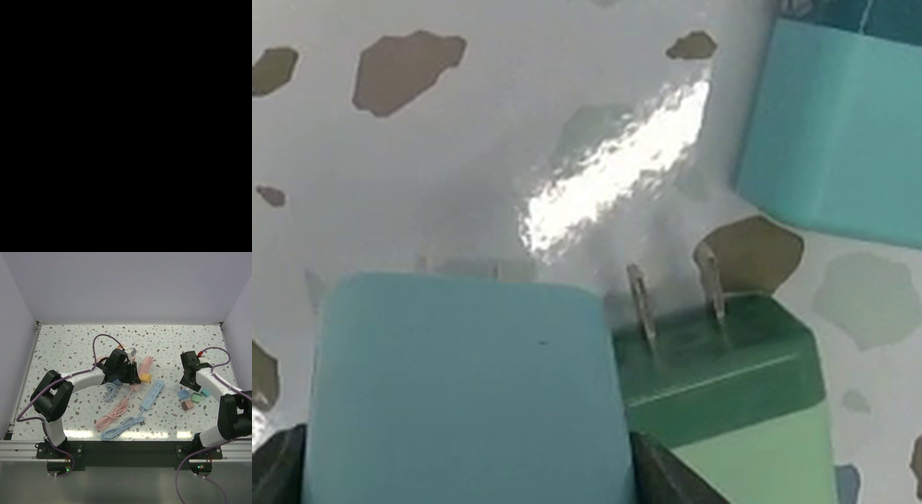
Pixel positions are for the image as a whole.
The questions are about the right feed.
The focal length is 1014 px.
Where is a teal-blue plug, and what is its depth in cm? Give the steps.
Pixel: (465, 454)
Endpoints: (308, 455), (630, 471)
Size in pixels = sqrt((630 - 308)**2 + (471 - 455)**2) = 322 px
True size ~ 4.0 cm
Depth = focal length * true size / size in pixels = 1014 * 4.0 / 322 = 12.6 cm
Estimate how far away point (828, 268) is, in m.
0.20
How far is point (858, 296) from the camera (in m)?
0.20
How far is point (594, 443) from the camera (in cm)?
12.9
